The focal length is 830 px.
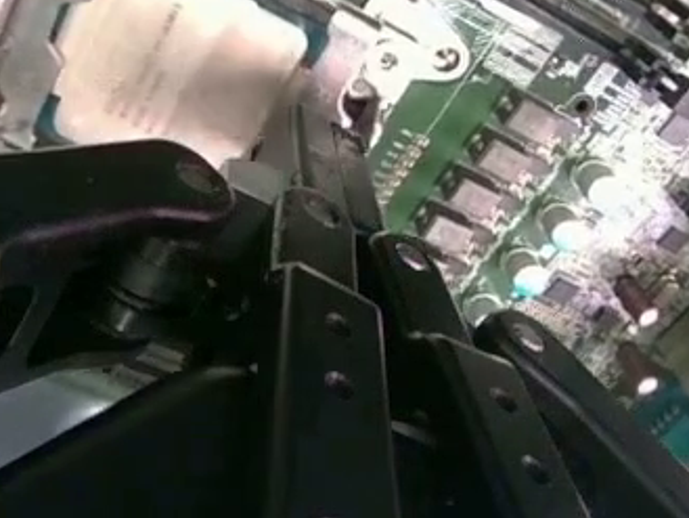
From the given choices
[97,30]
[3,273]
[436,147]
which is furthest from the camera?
[436,147]

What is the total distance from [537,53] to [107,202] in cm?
10.9

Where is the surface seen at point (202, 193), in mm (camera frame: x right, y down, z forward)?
(-19, -9, 107)

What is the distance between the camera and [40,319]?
0.316 feet

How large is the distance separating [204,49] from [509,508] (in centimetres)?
10.6

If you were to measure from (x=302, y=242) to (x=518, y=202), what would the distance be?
0.094 m

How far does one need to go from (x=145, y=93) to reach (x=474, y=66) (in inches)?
2.67

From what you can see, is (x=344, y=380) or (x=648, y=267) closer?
(x=344, y=380)

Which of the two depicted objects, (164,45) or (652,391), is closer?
(164,45)

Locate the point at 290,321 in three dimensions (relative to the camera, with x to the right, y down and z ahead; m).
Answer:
(-0.006, 0.007, 0.089)

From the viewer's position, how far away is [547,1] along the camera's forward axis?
0.166 m

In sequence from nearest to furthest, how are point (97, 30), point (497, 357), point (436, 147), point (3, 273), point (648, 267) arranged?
point (3, 273) < point (497, 357) < point (97, 30) < point (436, 147) < point (648, 267)

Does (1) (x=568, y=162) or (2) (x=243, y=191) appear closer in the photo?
(2) (x=243, y=191)

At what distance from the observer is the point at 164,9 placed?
0.151 meters

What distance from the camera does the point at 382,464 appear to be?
7.7 centimetres

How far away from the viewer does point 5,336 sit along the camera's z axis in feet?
0.299

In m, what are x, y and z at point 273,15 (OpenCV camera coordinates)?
(-0.014, -0.046, 0.154)

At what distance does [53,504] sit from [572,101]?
146 mm

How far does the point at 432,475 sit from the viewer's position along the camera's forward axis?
9.1 cm

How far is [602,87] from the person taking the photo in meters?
0.179

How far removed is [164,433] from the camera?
76 mm

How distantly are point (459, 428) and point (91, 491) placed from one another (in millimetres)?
42

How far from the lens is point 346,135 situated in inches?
6.12
